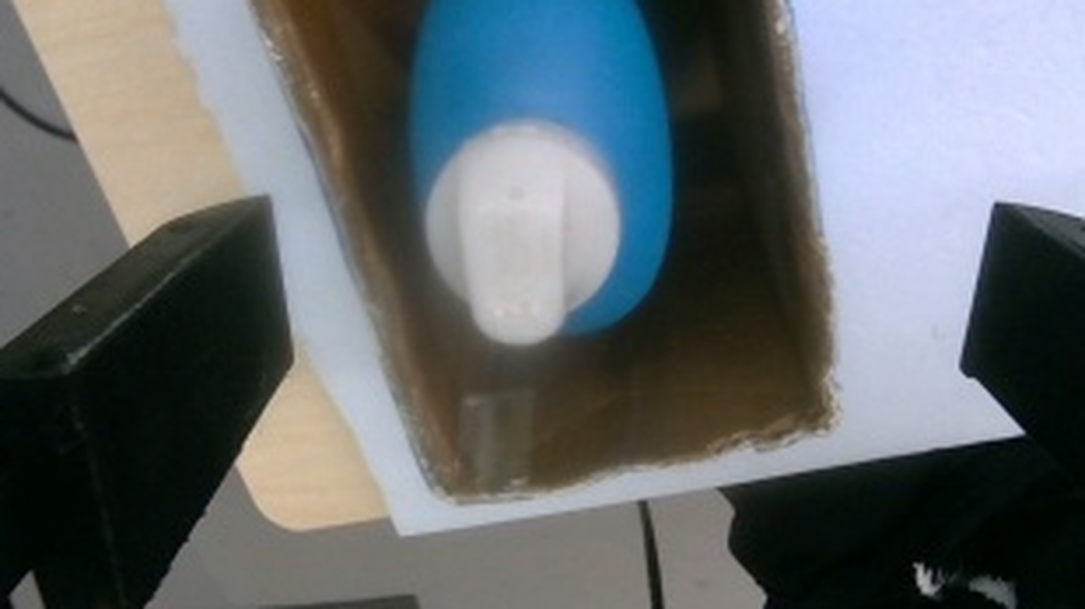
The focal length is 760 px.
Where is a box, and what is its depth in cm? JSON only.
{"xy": [789, 138], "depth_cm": 15.0}
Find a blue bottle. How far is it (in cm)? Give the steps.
Pixel: (579, 85)
Endpoints: (412, 153), (666, 121)
Span in the image = √((666 - 412)² + (153 - 121)²) = 256 px
Real span ≈ 5.1 cm
Depth = focal length × real span / span in the image = 760 × 5.1 / 256 = 15.1 cm
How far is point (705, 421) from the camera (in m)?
0.183
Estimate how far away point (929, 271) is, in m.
0.320
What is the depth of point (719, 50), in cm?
27.3
